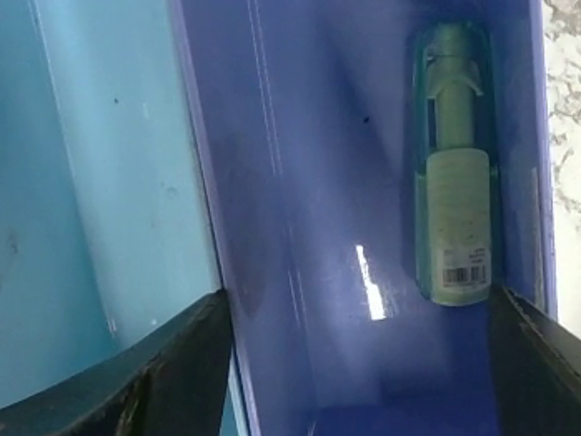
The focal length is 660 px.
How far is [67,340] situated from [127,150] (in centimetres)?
6.6

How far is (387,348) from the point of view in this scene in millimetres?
219

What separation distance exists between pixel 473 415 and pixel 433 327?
0.101ft

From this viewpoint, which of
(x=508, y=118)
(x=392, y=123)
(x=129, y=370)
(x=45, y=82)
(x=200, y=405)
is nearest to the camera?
(x=129, y=370)

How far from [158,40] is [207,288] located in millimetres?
84

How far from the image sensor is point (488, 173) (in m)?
0.176

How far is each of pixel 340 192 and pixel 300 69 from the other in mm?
41

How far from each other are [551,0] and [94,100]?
0.149 meters

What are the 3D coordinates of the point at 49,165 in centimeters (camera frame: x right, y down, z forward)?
(-7.8, -1.7, 22.3)

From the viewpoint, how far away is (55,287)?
22.1cm

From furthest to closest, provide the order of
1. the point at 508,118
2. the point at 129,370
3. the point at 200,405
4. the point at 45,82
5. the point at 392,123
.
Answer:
the point at 45,82, the point at 392,123, the point at 508,118, the point at 200,405, the point at 129,370

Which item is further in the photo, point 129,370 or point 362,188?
point 362,188

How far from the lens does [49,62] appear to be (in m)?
0.225

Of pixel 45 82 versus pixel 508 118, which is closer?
pixel 508 118

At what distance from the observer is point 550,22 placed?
187mm

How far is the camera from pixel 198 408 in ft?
0.397

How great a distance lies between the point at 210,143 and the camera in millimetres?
148

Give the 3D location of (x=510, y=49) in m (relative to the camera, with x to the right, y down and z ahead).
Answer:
(0.052, -0.040, 0.150)

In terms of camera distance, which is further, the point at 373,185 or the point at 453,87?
the point at 373,185

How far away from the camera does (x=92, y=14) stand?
0.716 feet

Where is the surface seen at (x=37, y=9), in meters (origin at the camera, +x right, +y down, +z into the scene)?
(-0.081, -0.068, 0.221)

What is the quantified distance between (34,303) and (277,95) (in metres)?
0.099

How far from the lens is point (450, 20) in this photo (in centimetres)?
19.0
